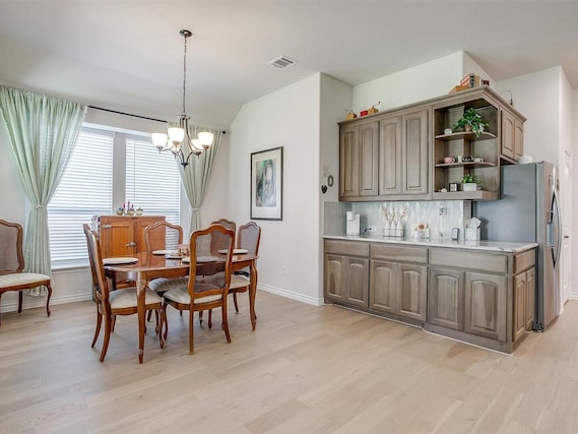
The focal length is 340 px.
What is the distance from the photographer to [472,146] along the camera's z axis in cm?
374

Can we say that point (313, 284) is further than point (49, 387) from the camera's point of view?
Yes

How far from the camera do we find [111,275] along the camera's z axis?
3.08 m

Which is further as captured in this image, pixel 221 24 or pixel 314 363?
pixel 221 24

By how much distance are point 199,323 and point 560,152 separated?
468cm

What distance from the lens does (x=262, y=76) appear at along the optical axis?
451cm

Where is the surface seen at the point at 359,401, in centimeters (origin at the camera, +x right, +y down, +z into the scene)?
(44, 117, 213)

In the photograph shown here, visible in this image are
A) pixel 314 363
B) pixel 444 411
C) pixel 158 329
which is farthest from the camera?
pixel 158 329

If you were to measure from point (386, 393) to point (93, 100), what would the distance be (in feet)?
15.8

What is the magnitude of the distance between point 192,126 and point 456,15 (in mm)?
4004

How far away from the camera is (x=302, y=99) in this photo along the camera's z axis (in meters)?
4.61

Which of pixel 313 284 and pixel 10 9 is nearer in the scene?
pixel 10 9

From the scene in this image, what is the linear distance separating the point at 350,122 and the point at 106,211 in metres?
3.67

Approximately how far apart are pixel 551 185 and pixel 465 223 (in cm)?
91

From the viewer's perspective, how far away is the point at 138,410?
81.1 inches

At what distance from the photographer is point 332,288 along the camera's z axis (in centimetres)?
430

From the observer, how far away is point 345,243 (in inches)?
163

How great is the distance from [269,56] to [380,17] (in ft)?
4.44

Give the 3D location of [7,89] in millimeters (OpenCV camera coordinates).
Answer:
(-3202, -1448, 3975)

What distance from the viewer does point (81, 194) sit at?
4.74m

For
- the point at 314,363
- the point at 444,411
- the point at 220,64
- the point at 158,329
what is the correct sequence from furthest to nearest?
1. the point at 220,64
2. the point at 158,329
3. the point at 314,363
4. the point at 444,411

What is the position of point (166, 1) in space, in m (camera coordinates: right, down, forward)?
(-1.04, -1.82, 2.90)

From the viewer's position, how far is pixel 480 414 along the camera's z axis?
6.48 ft
